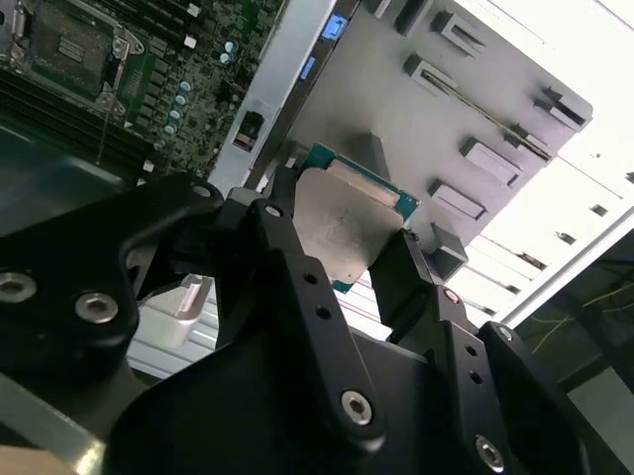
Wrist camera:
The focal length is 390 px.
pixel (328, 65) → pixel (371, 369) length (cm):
30
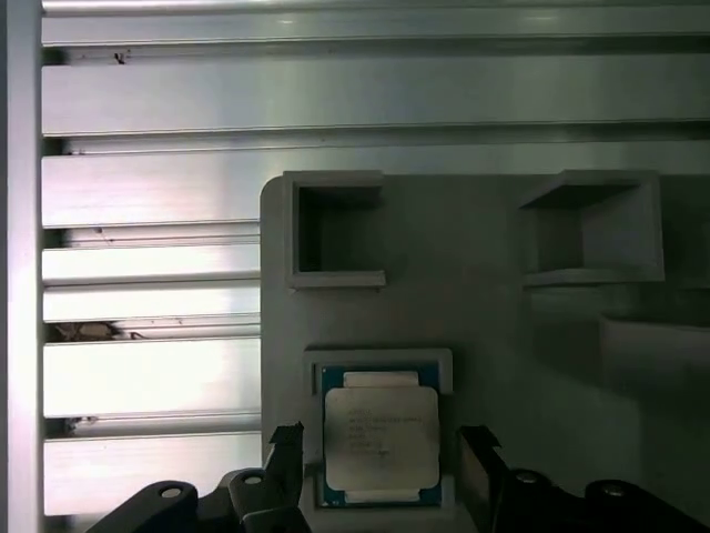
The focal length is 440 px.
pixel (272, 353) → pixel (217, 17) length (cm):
15
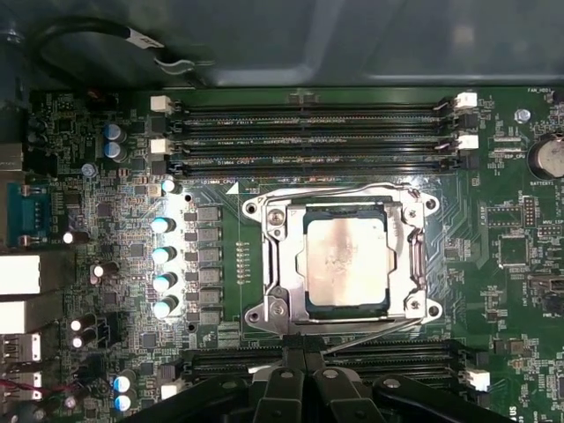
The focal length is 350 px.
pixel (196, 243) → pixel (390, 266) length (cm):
10
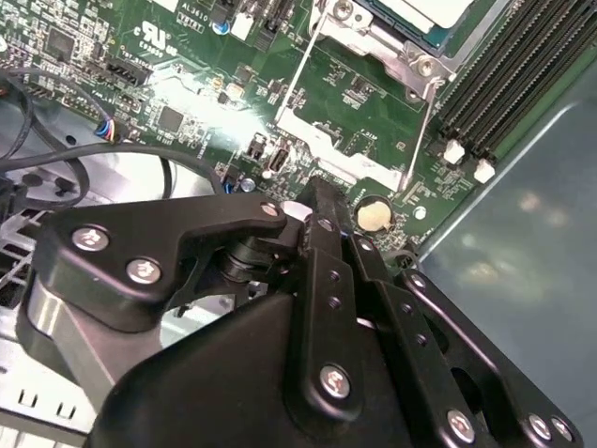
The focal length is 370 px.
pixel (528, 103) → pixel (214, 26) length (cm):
16
